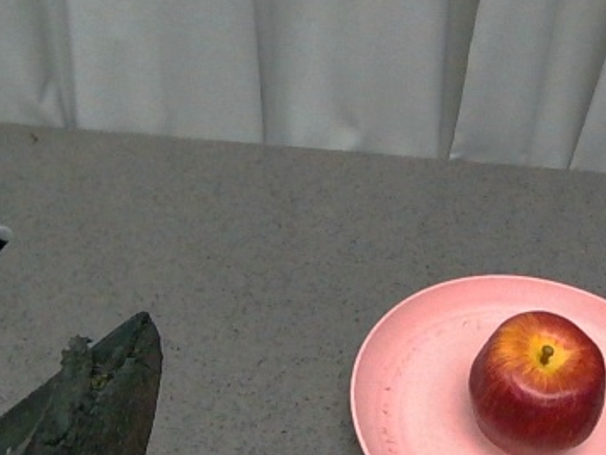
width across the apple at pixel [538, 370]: 3 inches
